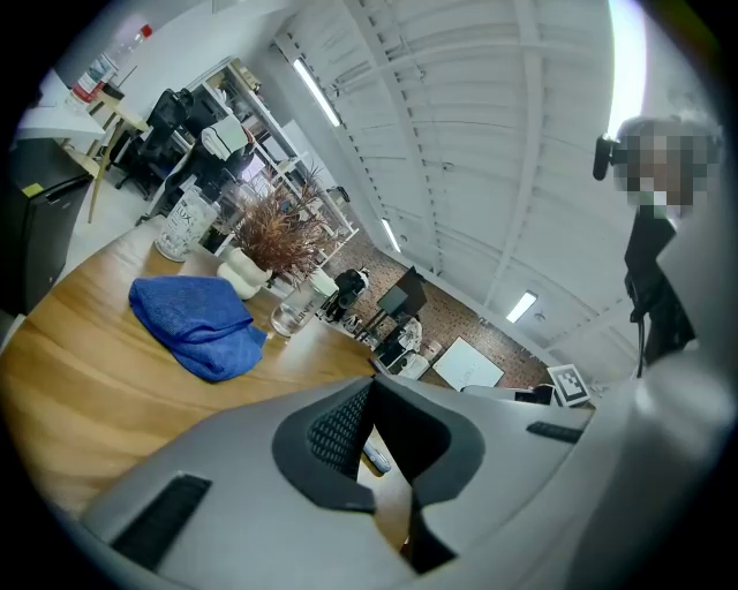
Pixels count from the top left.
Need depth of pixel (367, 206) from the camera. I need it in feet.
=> 13.7 feet
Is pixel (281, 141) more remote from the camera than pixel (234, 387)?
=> yes
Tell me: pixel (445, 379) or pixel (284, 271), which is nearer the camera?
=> pixel (284, 271)
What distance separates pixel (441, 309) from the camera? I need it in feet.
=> 13.3 feet
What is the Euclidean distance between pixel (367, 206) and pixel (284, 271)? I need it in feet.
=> 14.4 feet
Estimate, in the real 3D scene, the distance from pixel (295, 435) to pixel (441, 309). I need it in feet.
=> 14.3 feet
